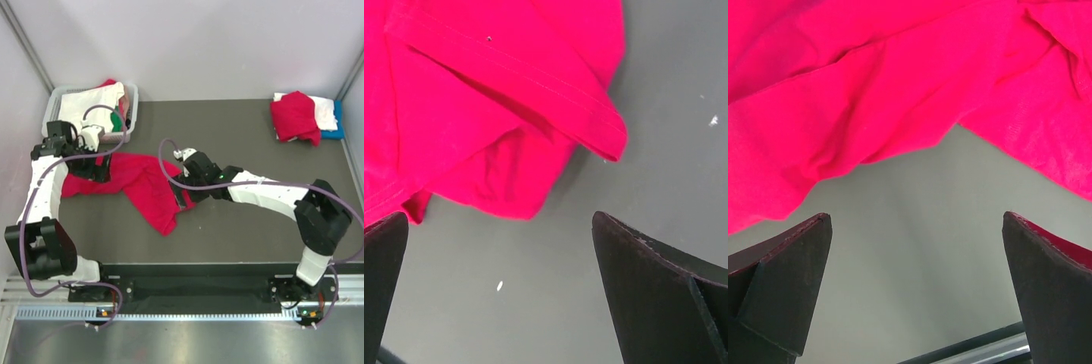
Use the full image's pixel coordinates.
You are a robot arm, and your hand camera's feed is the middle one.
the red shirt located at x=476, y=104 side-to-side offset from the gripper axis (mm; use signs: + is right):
-14
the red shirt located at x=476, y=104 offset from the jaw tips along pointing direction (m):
0.070
